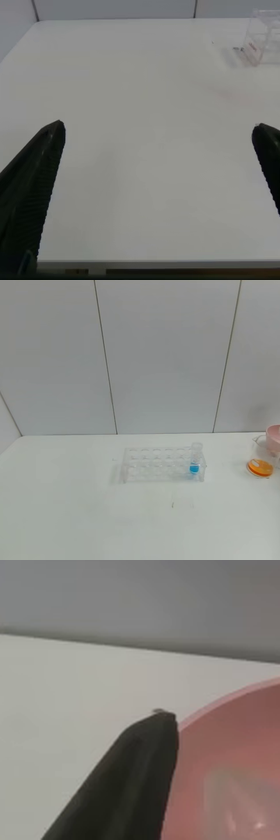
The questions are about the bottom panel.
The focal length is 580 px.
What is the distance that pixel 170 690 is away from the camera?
309 mm

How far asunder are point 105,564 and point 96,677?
0.064 m

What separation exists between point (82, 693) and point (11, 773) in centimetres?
5.4

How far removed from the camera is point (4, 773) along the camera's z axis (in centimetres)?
30.3

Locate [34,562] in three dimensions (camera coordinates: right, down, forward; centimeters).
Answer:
(-4.8, -6.5, 30.5)

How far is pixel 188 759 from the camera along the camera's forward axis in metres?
0.204

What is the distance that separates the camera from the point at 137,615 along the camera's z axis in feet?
1.023

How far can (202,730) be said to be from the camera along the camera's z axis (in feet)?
0.672

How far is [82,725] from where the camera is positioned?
0.309 metres

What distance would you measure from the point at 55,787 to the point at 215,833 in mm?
101

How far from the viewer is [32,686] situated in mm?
333

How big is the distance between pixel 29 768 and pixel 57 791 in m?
0.021

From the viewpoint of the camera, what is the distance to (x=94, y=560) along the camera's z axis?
0.947 feet

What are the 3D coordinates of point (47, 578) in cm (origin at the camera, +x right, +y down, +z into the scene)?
(-4.3, -5.9, 31.1)

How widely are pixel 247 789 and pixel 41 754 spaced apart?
0.124 meters

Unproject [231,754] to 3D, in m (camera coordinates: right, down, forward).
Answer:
(0.034, 0.020, 0.212)

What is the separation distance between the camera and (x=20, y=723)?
32.0 centimetres
